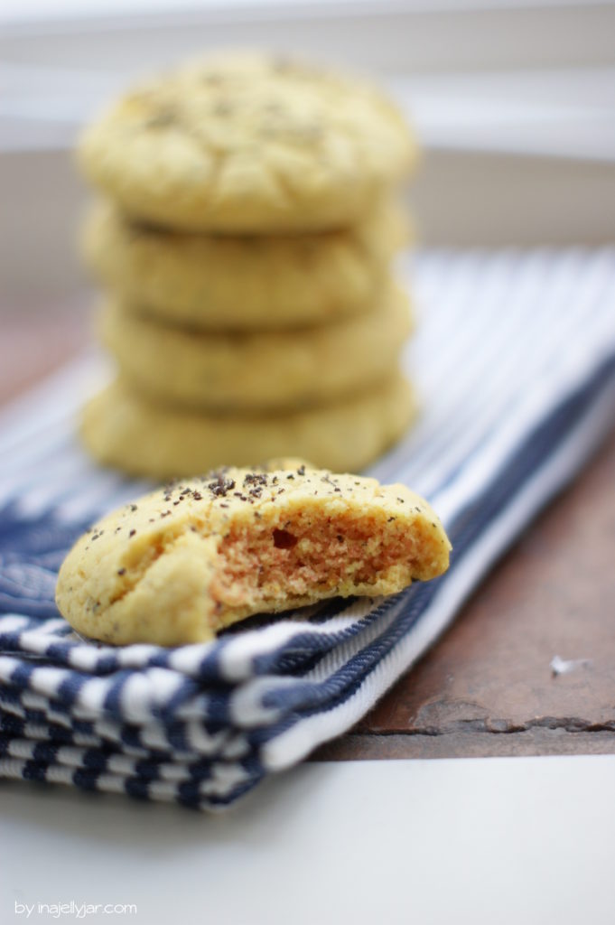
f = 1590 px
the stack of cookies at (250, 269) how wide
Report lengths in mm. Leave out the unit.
60
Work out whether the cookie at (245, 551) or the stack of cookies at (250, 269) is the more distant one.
stack of cookies
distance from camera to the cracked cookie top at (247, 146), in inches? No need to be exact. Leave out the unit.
12
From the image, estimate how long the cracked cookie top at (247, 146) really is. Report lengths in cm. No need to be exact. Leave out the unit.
7
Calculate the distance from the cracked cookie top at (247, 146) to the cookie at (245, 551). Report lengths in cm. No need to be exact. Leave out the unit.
9
